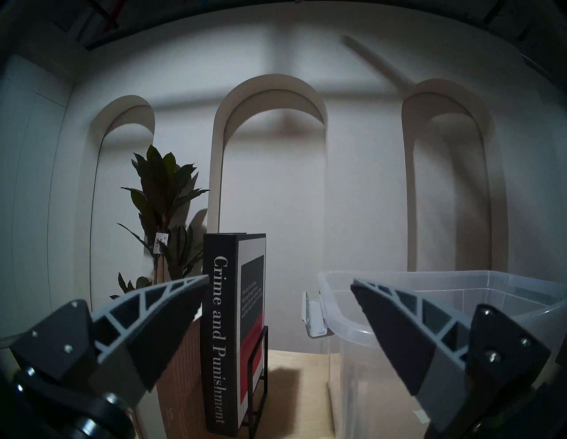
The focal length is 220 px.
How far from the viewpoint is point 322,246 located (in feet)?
4.924

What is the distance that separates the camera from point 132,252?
1.660 metres

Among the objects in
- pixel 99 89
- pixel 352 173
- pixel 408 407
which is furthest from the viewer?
pixel 99 89

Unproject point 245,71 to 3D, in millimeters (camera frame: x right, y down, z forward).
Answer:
(-258, -1088, 1480)

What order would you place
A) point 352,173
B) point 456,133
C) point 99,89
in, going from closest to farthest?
point 352,173 → point 456,133 → point 99,89

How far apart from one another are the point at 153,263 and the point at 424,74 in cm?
237.3

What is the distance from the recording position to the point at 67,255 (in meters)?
1.551

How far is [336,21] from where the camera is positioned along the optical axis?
4.699ft

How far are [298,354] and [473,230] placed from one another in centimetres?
166.3

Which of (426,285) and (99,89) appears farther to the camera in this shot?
(99,89)

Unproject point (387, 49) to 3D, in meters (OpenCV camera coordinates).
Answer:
(0.796, -1.264, 1.375)

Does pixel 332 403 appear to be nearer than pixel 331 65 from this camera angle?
Yes

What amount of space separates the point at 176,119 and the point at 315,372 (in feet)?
5.706

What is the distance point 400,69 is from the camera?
1355mm

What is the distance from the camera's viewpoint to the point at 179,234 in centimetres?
132.8

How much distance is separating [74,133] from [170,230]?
5.038ft

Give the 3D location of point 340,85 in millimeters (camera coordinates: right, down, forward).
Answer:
(412, -923, 1395)

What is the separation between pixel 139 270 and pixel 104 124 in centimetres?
141.4

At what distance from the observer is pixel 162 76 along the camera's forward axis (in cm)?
156.8

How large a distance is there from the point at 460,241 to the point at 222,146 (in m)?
1.912

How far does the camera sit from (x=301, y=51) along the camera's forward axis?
4.738 feet

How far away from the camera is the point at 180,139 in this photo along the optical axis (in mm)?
1492

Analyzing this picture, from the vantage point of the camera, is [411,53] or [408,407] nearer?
[408,407]
